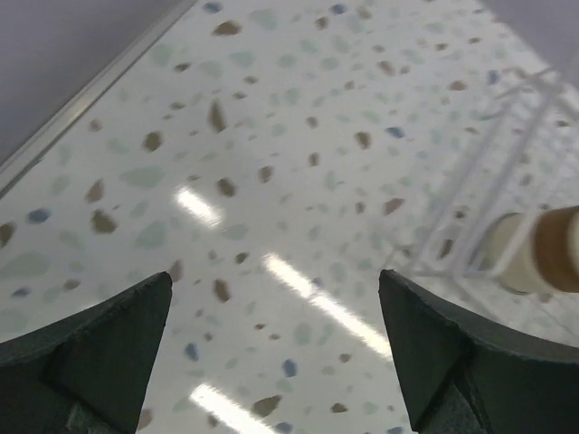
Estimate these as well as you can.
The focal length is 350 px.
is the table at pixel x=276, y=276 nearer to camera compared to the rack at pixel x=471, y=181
yes
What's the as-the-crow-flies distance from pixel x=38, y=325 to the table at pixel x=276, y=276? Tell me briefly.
My estimate is 193 mm.
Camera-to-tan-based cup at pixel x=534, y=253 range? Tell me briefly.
278 mm.
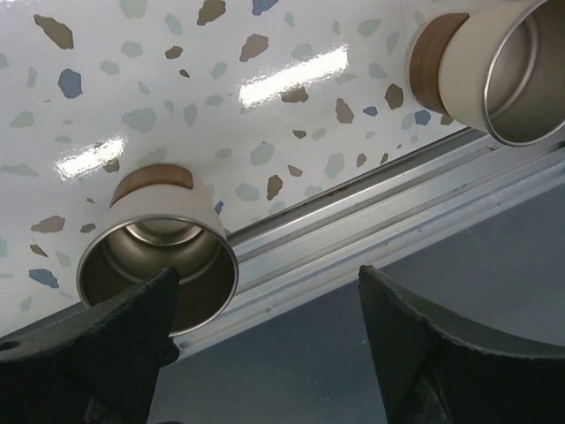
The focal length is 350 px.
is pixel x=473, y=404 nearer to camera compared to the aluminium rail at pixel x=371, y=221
yes
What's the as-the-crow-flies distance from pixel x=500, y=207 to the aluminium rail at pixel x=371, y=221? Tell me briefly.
My estimate is 141 mm.
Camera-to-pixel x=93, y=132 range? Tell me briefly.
208 mm.
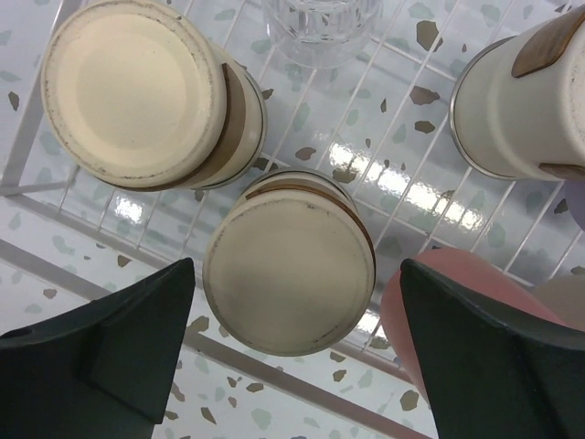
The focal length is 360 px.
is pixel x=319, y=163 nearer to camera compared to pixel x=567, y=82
no
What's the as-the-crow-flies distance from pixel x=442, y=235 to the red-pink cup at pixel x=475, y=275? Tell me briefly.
My estimate is 93 mm.
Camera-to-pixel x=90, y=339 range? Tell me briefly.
79 mm.
